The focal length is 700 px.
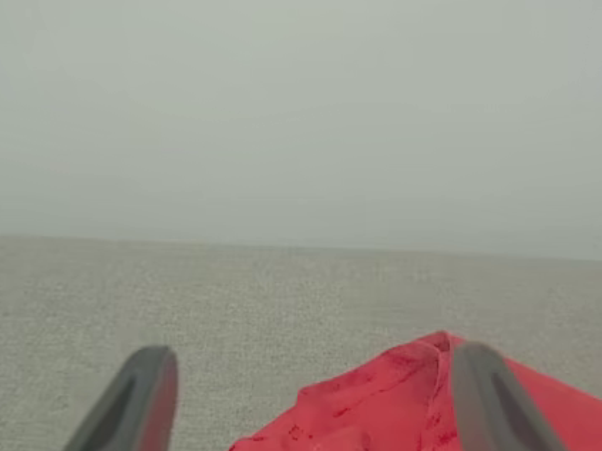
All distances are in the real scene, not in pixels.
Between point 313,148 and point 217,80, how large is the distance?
9.8 centimetres

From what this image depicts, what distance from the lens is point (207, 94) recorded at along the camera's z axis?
2.000 ft

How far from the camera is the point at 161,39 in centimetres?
59.2

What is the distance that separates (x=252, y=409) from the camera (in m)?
0.317

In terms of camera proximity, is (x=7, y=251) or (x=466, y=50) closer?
(x=7, y=251)

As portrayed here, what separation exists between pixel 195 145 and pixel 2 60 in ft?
0.549

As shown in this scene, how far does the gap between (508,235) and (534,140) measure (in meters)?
0.092

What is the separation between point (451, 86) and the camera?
0.598m

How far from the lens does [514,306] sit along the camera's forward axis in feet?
1.333

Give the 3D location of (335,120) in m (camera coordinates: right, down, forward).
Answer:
(0.029, -0.089, 0.613)

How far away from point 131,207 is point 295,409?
1.282 ft

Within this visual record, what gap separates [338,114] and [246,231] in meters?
0.137

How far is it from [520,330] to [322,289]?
118 millimetres

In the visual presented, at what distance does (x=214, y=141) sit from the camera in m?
0.627

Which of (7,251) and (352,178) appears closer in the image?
(7,251)

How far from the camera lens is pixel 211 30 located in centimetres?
58.7

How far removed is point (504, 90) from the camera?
59.8 cm

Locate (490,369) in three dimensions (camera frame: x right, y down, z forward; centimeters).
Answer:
(2.6, 2.0, 9.5)

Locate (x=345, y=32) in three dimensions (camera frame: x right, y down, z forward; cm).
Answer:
(3.6, -15.4, 58.4)

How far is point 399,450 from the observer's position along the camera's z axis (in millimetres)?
293
